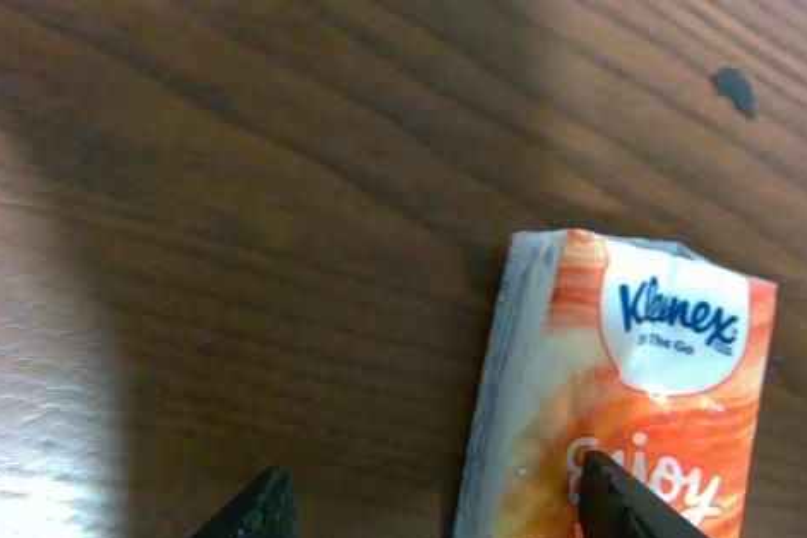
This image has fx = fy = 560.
Operator: Test item: indicate whether the packet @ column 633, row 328 is located left or right of the gripper.
Robot: Right
Operator: From this vantage point, how far off is the packet?
Robot: Around 9.8 cm
Operator: Wrist camera view: which way, up or down, to aim the gripper at the packet?
Robot: Up
